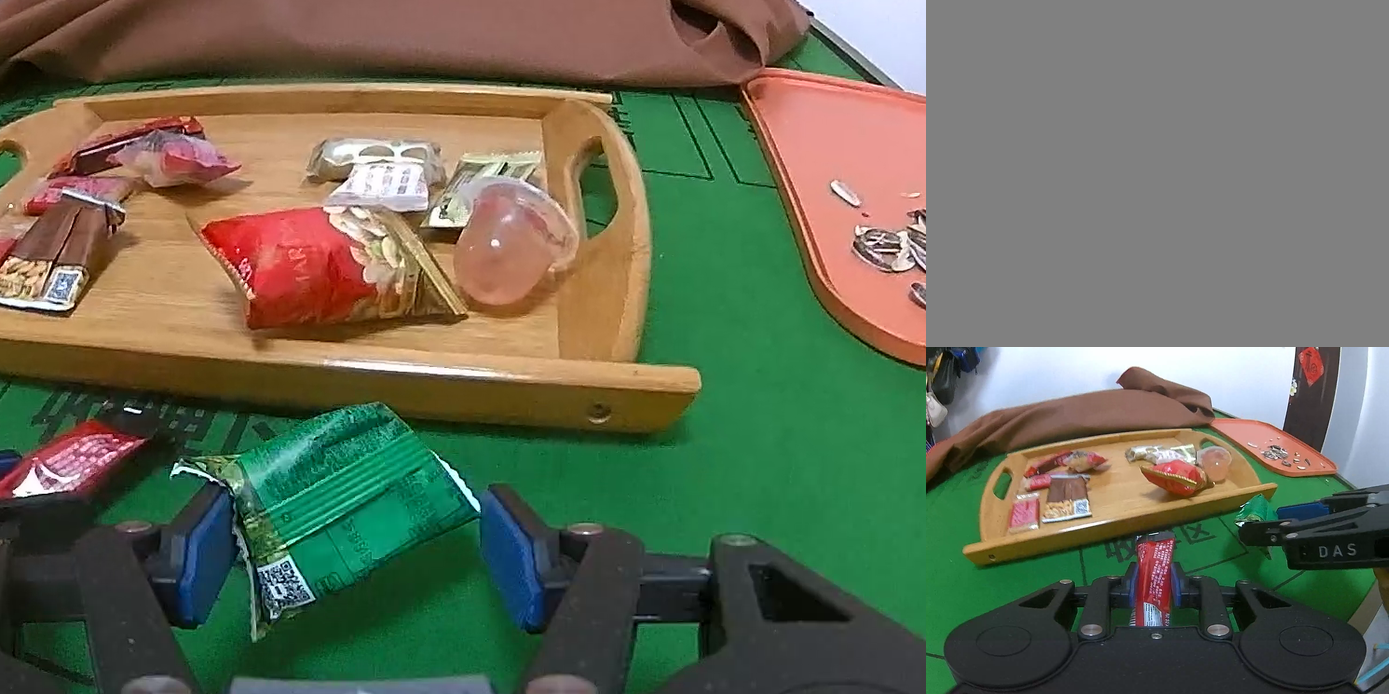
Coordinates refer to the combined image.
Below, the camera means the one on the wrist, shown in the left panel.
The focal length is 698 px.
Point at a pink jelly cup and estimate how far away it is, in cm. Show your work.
Position in the image: (511, 247)
Edge pixels: (506, 309), (525, 182)
Span in the image = sqrt((525 - 506)^2 + (309 - 182)^2) = 128 px
Actual span: about 4.6 cm
Distance from the camera = focal length * actual span / span in the image = 698 * 4.6 / 128 = 25.1 cm
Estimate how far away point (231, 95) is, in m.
0.418
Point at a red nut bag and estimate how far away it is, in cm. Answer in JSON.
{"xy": [324, 271], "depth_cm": 22.7}
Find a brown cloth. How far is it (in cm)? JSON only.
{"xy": [371, 5], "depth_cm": 49.4}
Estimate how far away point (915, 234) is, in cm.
28.1
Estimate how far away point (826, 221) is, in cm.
30.5
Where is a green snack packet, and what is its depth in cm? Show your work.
Position in the image: (343, 508)
Edge pixels: (308, 421), (366, 575)
Span in the image = sqrt((366 - 308)^2 + (575 - 421)^2) = 165 px
Actual span: about 3.4 cm
Distance from the camera = focal length * actual span / span in the image = 698 * 3.4 / 165 = 14.4 cm
